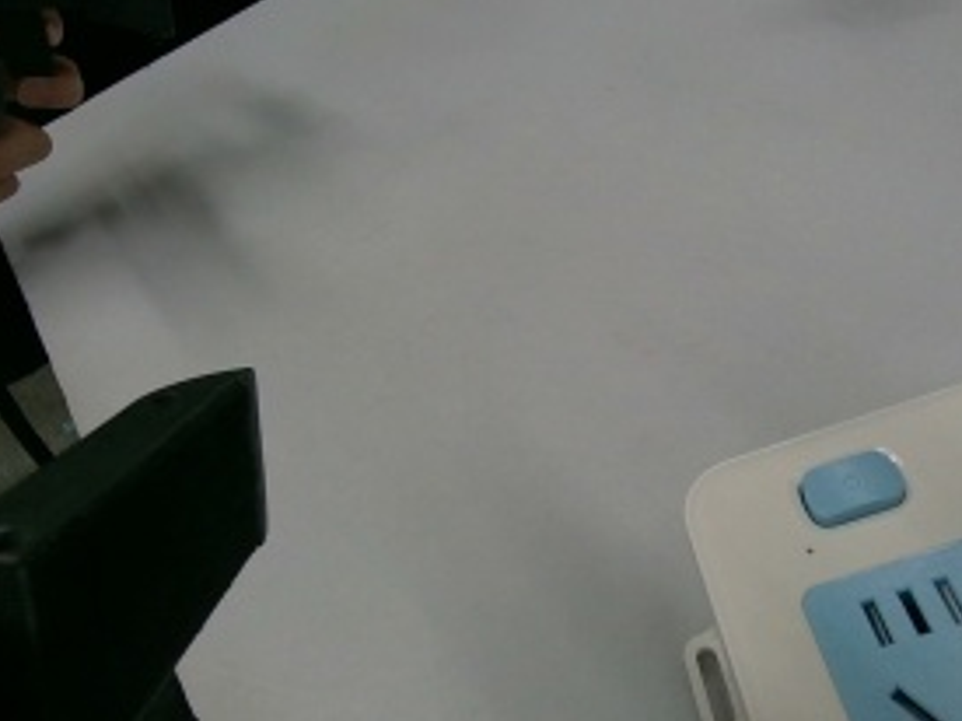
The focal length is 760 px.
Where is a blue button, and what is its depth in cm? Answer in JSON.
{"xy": [855, 488], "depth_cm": 14.4}
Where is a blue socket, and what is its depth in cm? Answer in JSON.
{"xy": [956, 652], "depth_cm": 12.1}
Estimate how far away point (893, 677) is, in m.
0.122
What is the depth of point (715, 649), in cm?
15.6
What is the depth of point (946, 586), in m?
0.129
